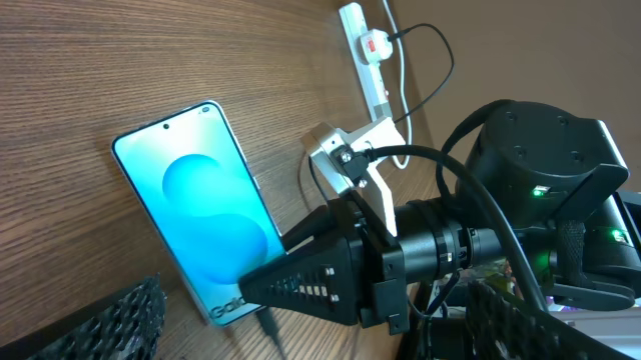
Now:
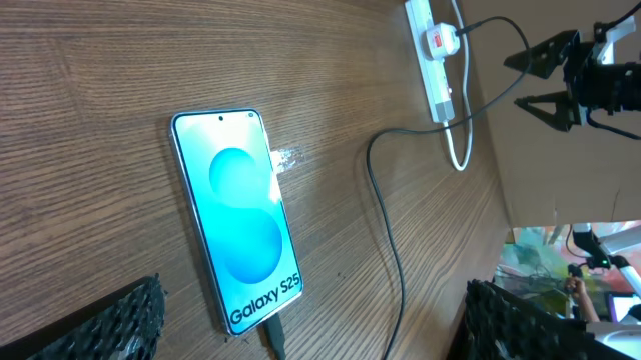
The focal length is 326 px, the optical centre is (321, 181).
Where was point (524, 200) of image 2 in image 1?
hidden
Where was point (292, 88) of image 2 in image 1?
[224, 95]
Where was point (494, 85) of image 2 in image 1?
[429, 86]
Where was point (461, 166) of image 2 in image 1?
[402, 165]
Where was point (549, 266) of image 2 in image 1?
hidden
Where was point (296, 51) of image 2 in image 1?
[227, 57]
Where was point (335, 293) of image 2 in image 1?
hidden
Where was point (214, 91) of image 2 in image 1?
[135, 101]
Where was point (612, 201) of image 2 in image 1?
hidden
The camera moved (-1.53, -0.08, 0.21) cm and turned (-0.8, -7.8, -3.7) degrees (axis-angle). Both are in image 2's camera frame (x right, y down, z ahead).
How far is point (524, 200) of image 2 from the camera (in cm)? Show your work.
In image 1: hidden, so can't triangulate
Depth by eye ≈ 84.3 cm
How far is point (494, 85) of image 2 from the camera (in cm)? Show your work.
In image 1: (429, 86)
Lens distortion: small
Without the rotation = (429, 86) rotated by (0.8, 7.8, 3.7) degrees = (488, 84)
Shift in x = 488 - 494 = -6 px, too small to triangulate
Depth by eye ≈ 80.5 cm
